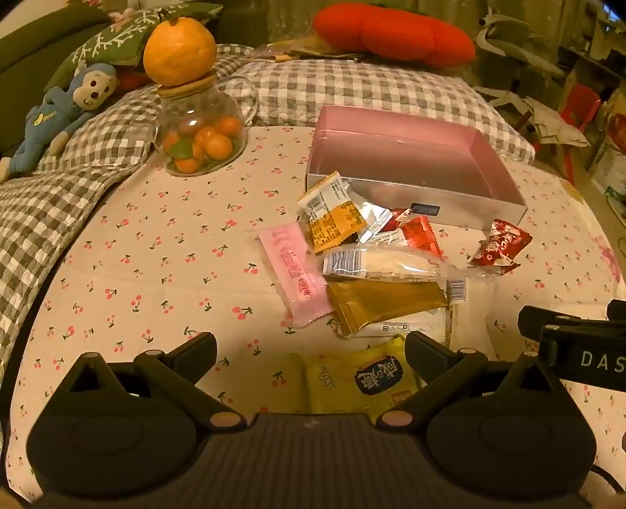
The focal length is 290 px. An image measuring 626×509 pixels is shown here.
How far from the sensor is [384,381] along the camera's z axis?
17.8cm

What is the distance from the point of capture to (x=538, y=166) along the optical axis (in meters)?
1.010

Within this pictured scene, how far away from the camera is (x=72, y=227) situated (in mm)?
265

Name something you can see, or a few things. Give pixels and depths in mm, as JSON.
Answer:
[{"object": "jar", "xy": [202, 129], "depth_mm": 342}, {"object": "box", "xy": [415, 192], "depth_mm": 271}, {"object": "glossy pink wrapper", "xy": [294, 270], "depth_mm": 232}, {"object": "white cake", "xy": [385, 264], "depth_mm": 218}, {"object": "gold foil bar", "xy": [385, 304], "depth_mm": 210}]

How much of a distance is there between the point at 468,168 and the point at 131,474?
18.53 inches

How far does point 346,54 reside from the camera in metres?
0.501

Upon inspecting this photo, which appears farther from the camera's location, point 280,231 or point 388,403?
point 280,231

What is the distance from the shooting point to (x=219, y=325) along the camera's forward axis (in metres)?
0.233

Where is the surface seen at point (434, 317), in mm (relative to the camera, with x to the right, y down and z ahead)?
(103, 43, 225)

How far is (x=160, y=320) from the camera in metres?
0.235

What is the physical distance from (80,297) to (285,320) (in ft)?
0.761

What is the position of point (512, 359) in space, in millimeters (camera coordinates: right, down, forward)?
(176, 81, 200)

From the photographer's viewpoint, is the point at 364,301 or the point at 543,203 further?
the point at 543,203

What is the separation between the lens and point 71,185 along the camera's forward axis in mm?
291

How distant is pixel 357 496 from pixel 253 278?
233 millimetres

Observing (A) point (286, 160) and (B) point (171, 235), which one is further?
(A) point (286, 160)

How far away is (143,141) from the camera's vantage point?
36.2 centimetres

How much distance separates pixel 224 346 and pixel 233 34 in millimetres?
871
